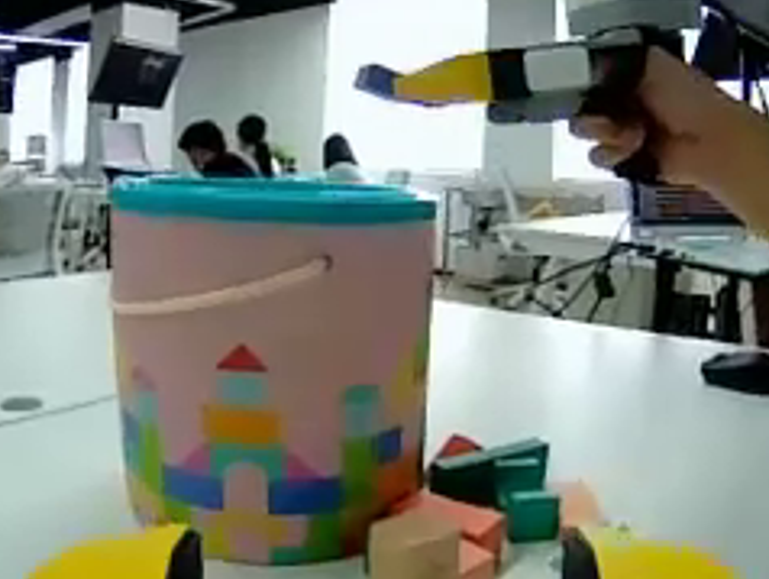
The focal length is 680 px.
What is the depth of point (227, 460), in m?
0.335
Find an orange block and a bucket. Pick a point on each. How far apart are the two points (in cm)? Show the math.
Orange block: at (483, 528), depth ≈ 33.7 cm
Bucket: at (273, 302), depth ≈ 32.5 cm
Gap in the image plane ≈ 16.4 cm
Depth gap = 33.7 - 32.5 = 1.2 cm
Straight-line distance = √(gap in the image plane² + depth gap²) = √(16.4² + 1.2²) = 16.4 cm
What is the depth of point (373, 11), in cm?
566.9
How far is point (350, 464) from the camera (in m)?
0.347
